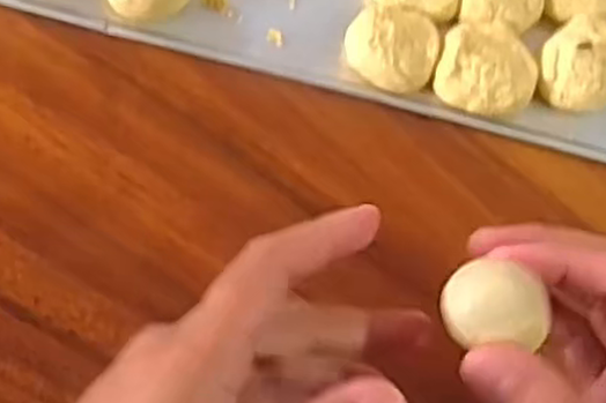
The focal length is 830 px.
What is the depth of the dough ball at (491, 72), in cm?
42.4
